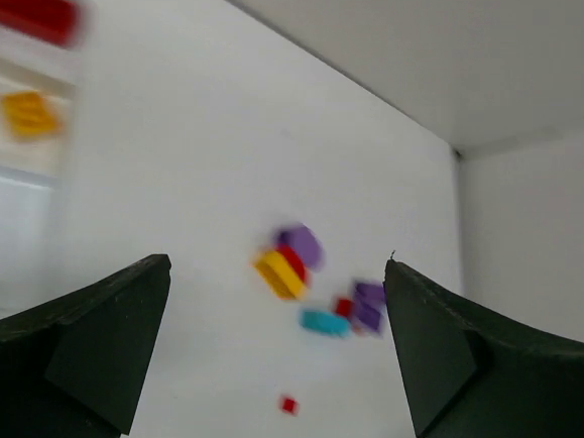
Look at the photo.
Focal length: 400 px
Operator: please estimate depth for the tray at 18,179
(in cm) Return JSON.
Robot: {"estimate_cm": 30.0}
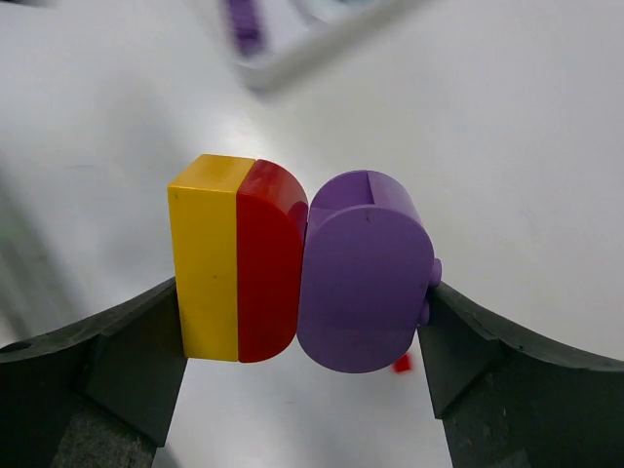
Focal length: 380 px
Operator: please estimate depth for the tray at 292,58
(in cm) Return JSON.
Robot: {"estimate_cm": 35.3}
